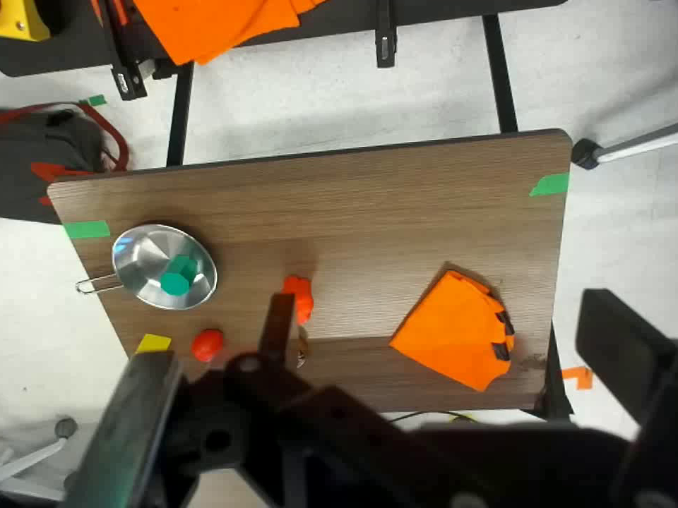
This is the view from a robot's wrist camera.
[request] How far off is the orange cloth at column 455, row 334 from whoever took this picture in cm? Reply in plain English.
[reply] I'd estimate 72.6 cm.
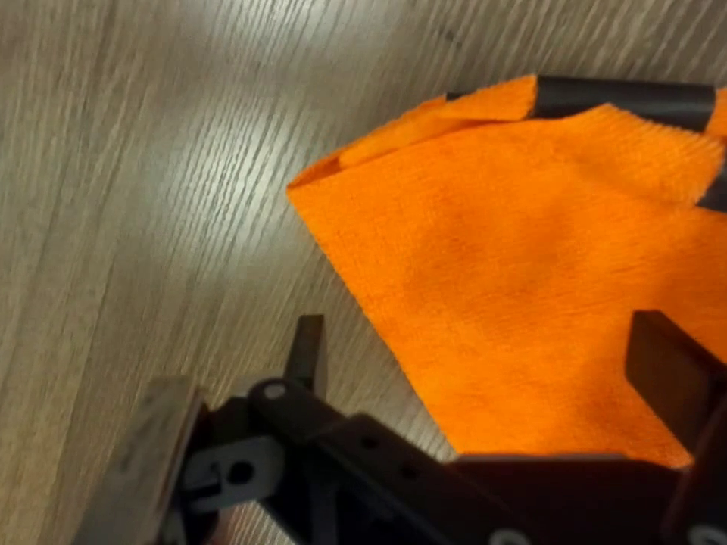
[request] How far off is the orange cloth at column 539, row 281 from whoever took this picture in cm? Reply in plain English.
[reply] I'd estimate 19.9 cm.
